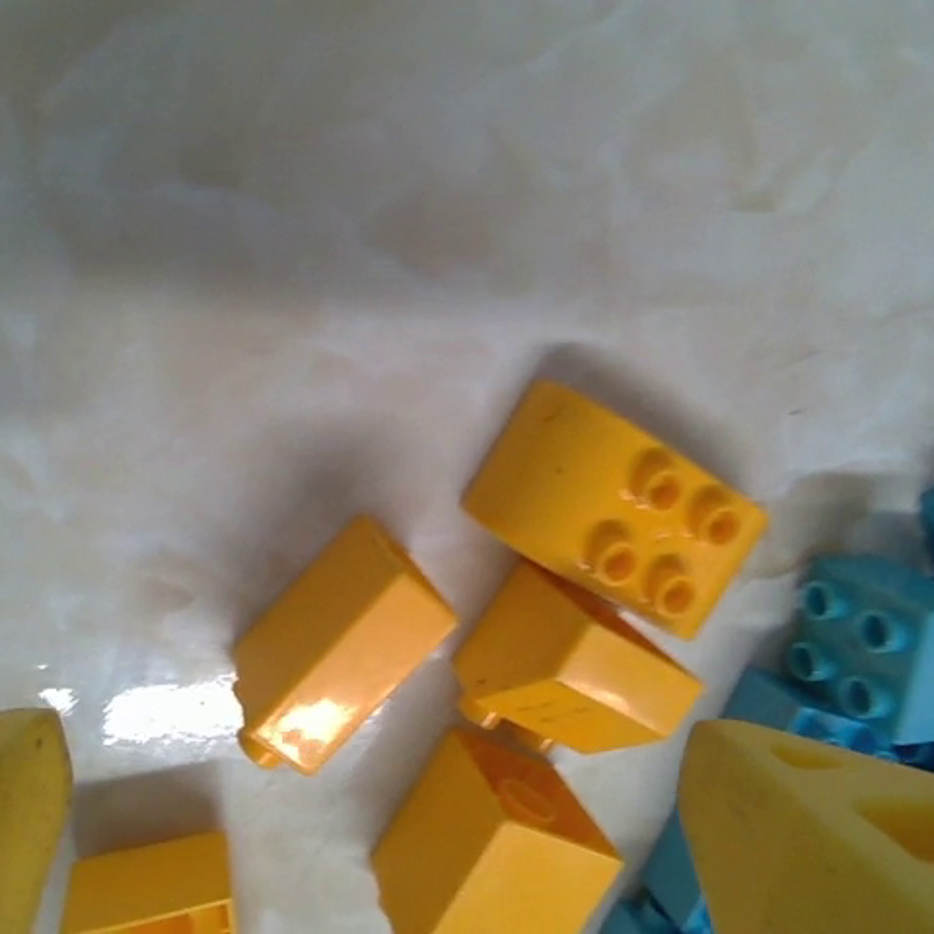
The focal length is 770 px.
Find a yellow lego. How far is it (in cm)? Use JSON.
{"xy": [574, 487], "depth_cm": 14.5}
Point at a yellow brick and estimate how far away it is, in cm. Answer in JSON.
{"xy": [489, 851], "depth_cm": 14.6}
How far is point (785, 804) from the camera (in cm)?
7.2
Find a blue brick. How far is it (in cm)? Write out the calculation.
Pixel: (892, 643)
Edges: (856, 718), (920, 574)
Span in the image = √((920 − 856)² + (718 − 574)²) = 158 px
Actual span ≈ 3.6 cm
Distance = focal length × actual span / span in the image = 770 × 3.6 / 158 = 17.5 cm
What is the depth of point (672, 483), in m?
0.146
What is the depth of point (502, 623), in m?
0.160
